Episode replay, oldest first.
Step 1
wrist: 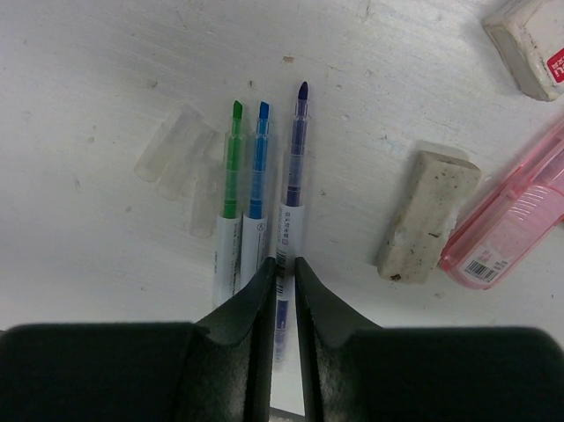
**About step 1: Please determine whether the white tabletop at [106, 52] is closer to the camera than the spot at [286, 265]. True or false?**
true

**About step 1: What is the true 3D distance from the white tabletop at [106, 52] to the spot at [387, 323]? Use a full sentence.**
The white tabletop at [106, 52] and the spot at [387, 323] sit about 6.5 inches from each other.

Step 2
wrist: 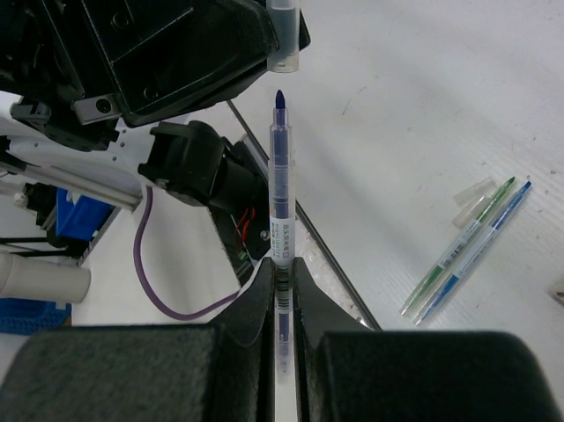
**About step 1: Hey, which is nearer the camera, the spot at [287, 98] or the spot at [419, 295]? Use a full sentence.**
Between the spot at [287, 98] and the spot at [419, 295], the one closer to the camera is the spot at [287, 98].

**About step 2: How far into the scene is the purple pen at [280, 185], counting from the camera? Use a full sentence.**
The purple pen at [280, 185] has a depth from the camera of 4.6 inches.

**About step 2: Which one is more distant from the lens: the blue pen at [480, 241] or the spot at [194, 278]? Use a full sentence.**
Of the blue pen at [480, 241] and the spot at [194, 278], the camera is farther from the spot at [194, 278].

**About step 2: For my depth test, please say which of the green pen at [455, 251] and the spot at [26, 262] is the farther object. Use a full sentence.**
Of the green pen at [455, 251] and the spot at [26, 262], the more distant from the viewpoint is the spot at [26, 262].

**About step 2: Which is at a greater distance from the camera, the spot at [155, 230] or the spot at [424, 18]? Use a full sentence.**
For the spot at [155, 230] versus the spot at [424, 18], the deeper object is the spot at [155, 230].

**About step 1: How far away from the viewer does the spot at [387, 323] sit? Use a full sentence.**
The distance from the camera to the spot at [387, 323] is 6.7 inches.

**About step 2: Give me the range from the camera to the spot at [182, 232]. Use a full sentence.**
The camera sees the spot at [182, 232] at a depth of 22.9 inches.

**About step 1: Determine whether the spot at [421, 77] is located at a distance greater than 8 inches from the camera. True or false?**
false

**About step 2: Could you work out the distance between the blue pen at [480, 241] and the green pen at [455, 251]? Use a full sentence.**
A straight line from the blue pen at [480, 241] to the green pen at [455, 251] would be 0.8 inches long.

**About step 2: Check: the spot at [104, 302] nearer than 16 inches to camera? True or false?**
false

